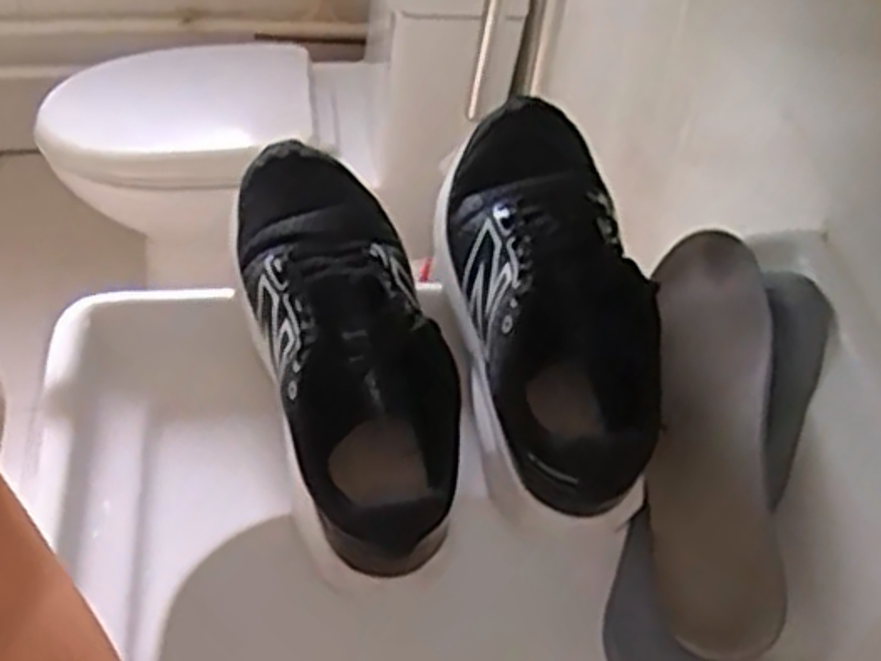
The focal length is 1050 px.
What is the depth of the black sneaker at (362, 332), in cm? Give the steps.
Edges: (293, 139), (403, 577)
True span across the view ≈ 25.0 cm
Span in pixels = √((403 − 293)² + (577 − 139)²) = 452 px
Depth = focal length × true span / span in pixels = 1050 × 25.0 / 452 = 58.1 cm
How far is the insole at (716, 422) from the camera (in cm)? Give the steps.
Edges: (705, 229), (727, 660)
True span across the view ≈ 24.5 cm
Span in pixels = √((727 − 705)² + (660 − 229)²) = 432 px
Depth = focal length × true span / span in pixels = 1050 × 24.5 / 432 = 59.5 cm
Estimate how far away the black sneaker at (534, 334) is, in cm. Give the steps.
Edges: (504, 103), (608, 515)
True span across the view ≈ 24.2 cm
Span in pixels = √((608 − 504)² + (515 − 103)²) = 425 px
Depth = focal length × true span / span in pixels = 1050 × 24.2 / 425 = 59.8 cm
